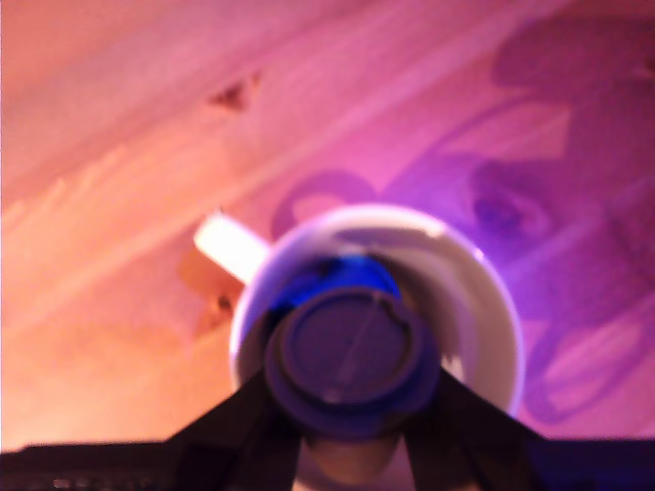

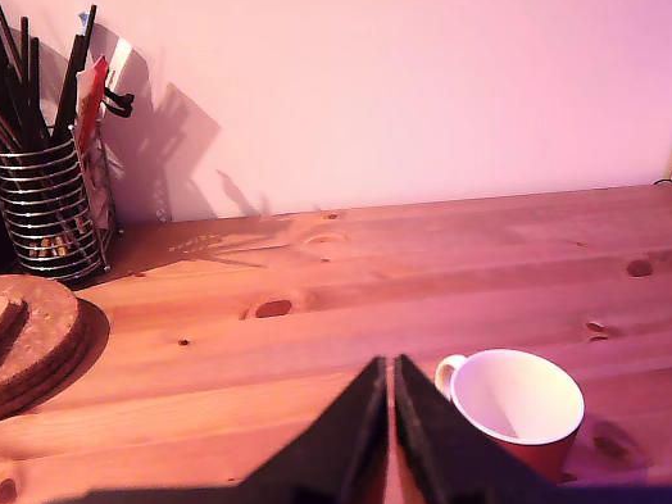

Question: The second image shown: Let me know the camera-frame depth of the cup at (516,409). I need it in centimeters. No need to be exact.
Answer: 40 centimetres

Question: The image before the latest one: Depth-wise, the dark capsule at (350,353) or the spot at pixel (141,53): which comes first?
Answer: the dark capsule at (350,353)

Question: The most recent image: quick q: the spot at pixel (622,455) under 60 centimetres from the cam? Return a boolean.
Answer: true

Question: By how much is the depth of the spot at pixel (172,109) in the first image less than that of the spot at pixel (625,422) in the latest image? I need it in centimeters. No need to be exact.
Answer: 24 centimetres

